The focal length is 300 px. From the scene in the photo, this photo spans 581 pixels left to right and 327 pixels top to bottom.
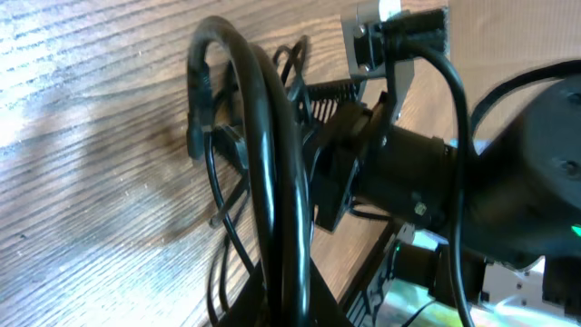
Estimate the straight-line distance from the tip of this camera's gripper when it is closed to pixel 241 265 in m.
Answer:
0.20

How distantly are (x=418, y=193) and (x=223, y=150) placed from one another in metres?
0.13

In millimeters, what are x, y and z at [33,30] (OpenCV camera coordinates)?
(-133, -69, 151)

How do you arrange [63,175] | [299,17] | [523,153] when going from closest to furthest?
[523,153], [63,175], [299,17]

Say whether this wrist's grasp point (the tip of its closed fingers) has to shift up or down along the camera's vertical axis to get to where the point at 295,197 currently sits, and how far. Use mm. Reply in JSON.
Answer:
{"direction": "up", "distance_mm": 26}

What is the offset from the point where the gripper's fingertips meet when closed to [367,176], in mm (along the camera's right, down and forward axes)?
(46, -26, 80)

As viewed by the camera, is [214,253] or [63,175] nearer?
[63,175]

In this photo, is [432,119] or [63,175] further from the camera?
[432,119]

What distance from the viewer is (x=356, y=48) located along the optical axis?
153mm

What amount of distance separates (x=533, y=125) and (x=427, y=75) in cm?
61.3

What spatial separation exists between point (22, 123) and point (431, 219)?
0.740 ft

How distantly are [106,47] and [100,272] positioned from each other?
14.0cm

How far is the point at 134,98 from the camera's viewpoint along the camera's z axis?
19.2 cm

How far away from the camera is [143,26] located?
0.629ft

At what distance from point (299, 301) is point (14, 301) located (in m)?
0.18

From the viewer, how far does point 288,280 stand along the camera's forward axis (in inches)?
2.46

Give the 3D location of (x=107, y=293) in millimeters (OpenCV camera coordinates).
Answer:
(-119, 84, 189)

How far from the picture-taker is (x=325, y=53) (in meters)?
0.35

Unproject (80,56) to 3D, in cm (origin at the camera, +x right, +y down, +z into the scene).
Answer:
(-12.1, -6.1, 16.7)

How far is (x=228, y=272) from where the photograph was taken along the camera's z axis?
10.39 inches

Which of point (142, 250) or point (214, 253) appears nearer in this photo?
point (142, 250)

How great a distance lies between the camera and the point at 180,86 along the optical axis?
214 mm

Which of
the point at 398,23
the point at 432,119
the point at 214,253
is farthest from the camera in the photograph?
the point at 432,119

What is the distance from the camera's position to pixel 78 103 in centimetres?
16.8

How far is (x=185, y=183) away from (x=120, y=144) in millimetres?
55

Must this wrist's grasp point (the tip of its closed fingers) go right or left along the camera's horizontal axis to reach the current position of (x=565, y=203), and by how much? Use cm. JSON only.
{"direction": "right", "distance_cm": 9.4}

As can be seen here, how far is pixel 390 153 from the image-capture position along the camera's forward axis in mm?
171
